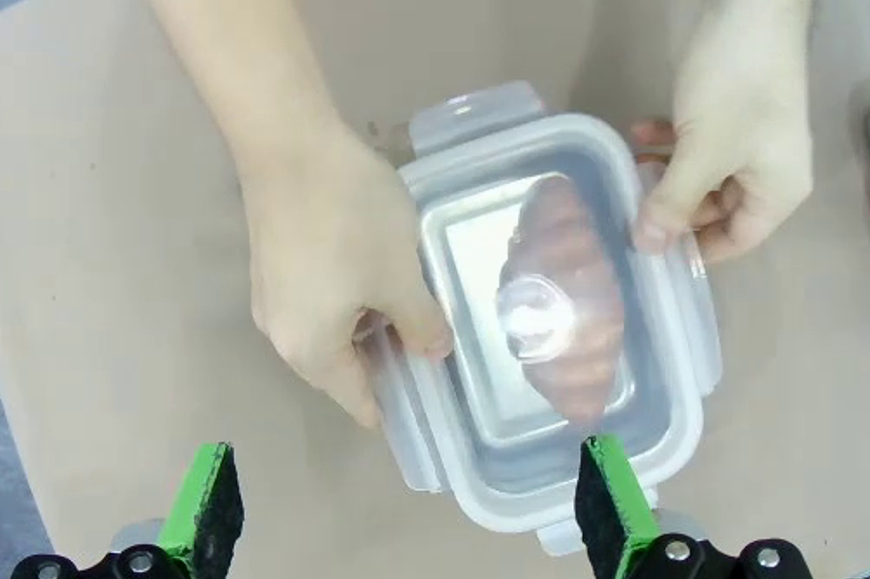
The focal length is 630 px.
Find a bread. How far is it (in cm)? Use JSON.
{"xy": [558, 299], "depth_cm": 33.2}
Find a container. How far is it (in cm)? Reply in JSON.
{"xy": [494, 416], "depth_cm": 37.5}
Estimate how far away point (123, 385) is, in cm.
39.6
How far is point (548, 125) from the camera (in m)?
0.309
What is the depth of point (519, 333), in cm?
34.4
